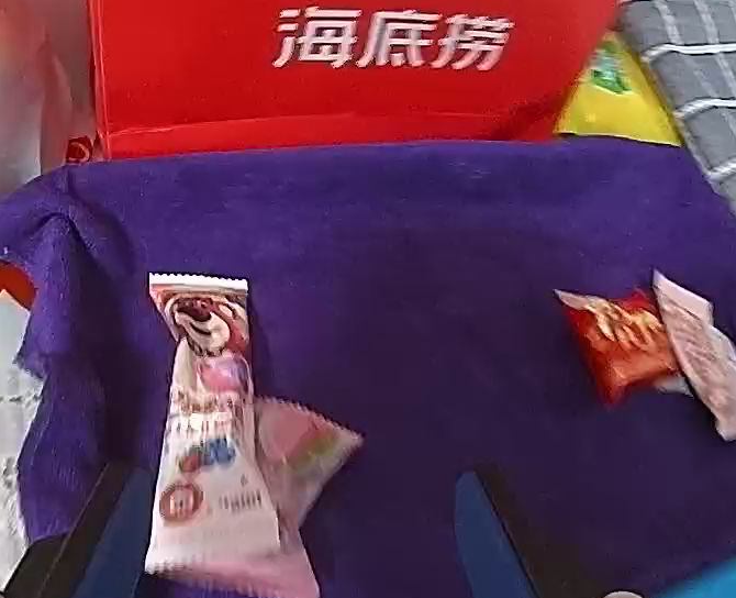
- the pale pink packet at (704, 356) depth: 26.7 centimetres
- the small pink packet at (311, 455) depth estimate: 21.0 centimetres
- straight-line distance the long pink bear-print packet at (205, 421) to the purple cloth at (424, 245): 14.1 centimetres
